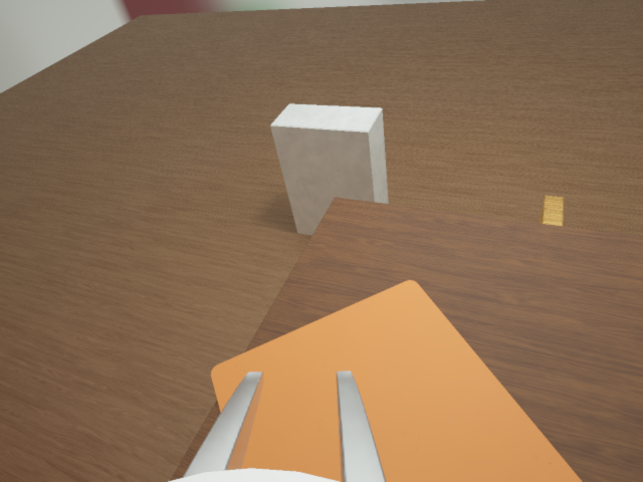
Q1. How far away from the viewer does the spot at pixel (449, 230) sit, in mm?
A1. Depth: 675 millimetres.

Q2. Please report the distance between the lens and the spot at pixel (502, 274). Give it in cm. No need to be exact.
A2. The spot at pixel (502, 274) sits about 60 centimetres away.

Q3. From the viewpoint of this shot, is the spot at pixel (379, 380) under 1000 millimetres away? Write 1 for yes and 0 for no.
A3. 1

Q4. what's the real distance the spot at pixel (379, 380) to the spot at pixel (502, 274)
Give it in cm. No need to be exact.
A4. Estimated: 23 centimetres.

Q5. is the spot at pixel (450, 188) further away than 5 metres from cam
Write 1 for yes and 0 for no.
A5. 0

